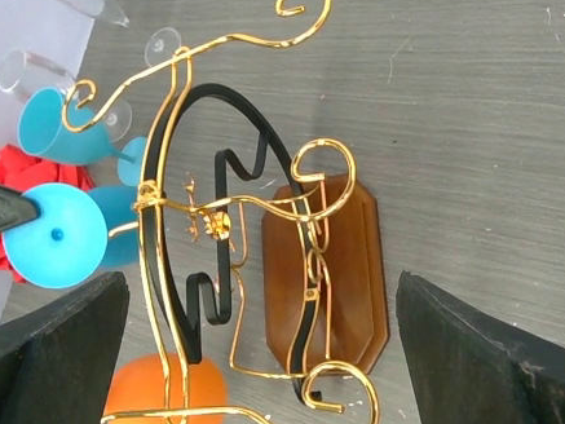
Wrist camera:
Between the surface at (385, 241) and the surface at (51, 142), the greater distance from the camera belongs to the surface at (51, 142).
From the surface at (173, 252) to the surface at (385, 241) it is 28.5 centimetres.
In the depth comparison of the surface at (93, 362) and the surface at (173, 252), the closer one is the surface at (93, 362).
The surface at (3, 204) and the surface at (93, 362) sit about 27.4 centimetres from each other.
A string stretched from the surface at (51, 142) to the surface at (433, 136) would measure 45.8 centimetres.
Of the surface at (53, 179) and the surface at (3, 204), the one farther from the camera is the surface at (53, 179).
